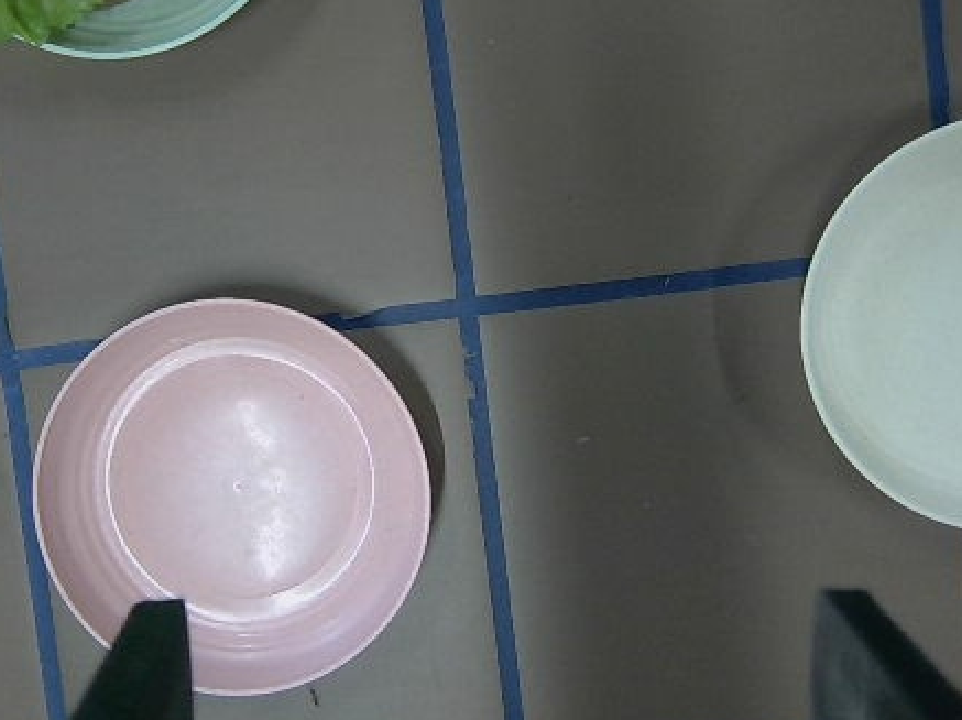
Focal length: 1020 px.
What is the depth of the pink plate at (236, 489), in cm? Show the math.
Physical size ~ 20.1 cm
Edge pixels: (56, 403), (411, 584)
Size in the image = sqrt((411 - 56)**2 + (584 - 403)**2) = 398 px
Distance = focal length * physical size / size in the image = 1020 * 20.1 / 398 = 51.5 cm
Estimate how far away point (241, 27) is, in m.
0.520
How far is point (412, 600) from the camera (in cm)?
53.4
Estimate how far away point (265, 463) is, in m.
0.529
